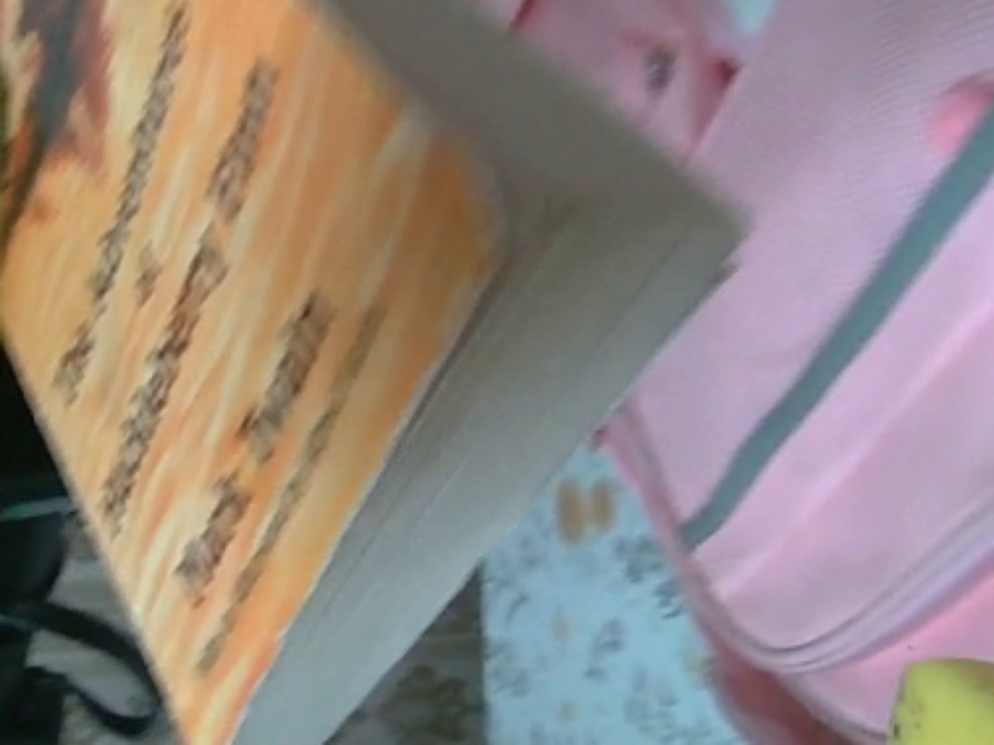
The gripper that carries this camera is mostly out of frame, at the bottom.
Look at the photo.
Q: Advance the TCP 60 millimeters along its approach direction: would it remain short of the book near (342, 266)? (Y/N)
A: N
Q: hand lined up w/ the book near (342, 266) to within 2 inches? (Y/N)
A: Y
